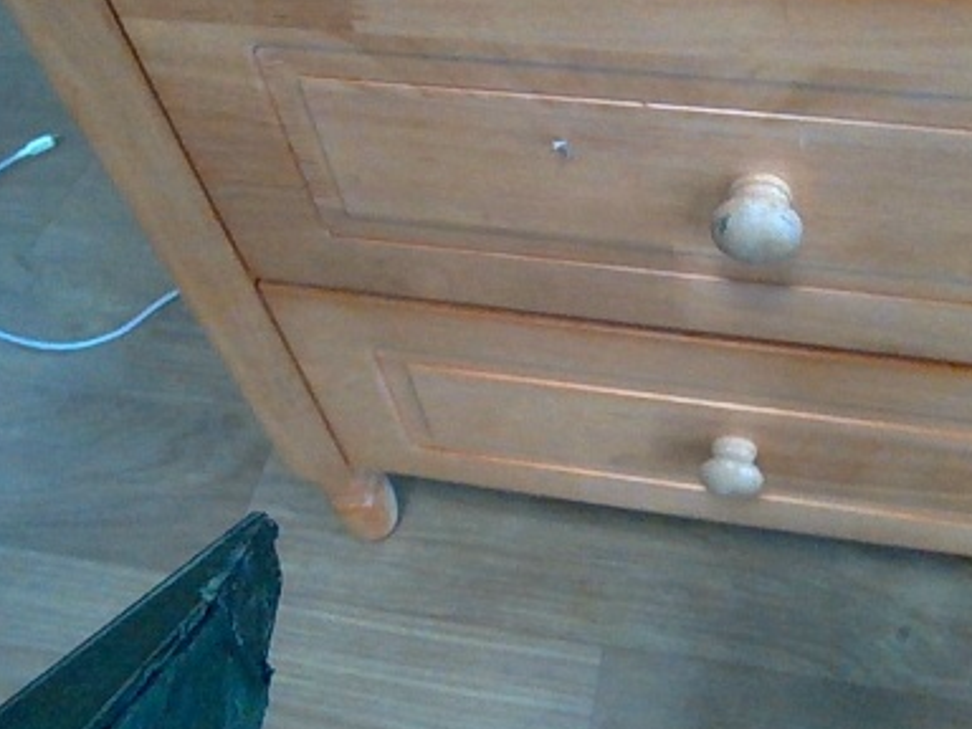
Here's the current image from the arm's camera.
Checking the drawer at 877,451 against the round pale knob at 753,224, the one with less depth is the round pale knob.
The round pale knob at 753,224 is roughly 2.3 cm across.
